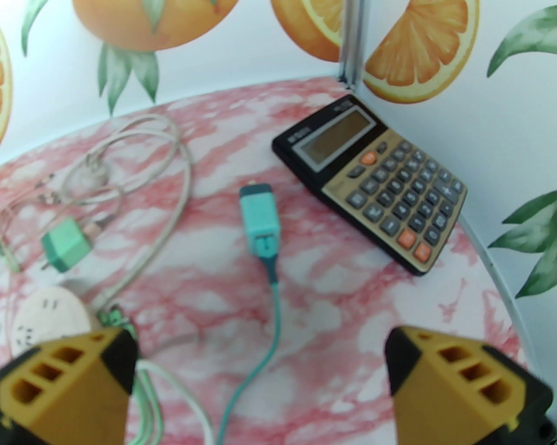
How far back from the lens is pixel column 150, row 179 in meters? Round it. Just the number. Answer: 0.30
From the camera, how far is pixel column 189, row 234 in meters? Round it. Just the number. Answer: 0.26
Quick check: how far is the teal plug at column 260, row 217 from the round white socket at column 45, row 315 in meters? Round it. Just the number. Answer: 0.20
Depth reading at the round white socket at column 45, row 315 in meters? Round it. Just the number. Answer: 0.17
